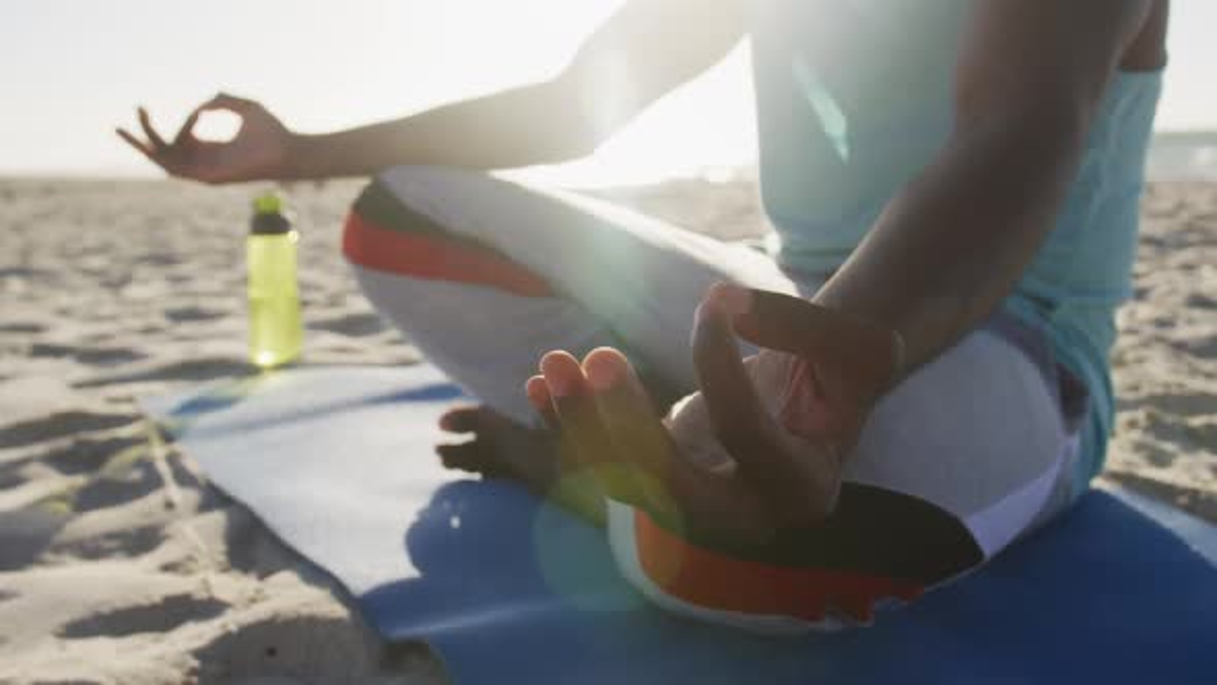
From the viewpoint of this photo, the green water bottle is 166.0 cm away.
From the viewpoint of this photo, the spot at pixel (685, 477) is 55.3 cm away.
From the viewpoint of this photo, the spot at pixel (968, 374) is 76.2 cm away.
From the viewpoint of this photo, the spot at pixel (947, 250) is 60.9 cm away.
